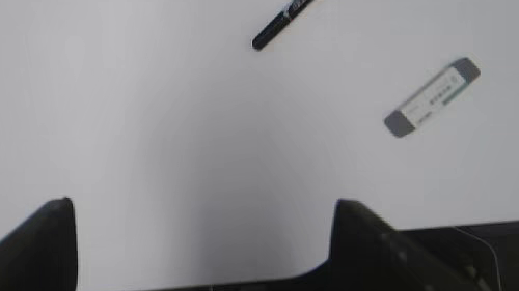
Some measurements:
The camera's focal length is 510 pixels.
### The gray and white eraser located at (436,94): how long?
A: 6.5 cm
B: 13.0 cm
A: 6.5 cm

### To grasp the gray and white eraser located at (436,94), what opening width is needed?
1.7 cm

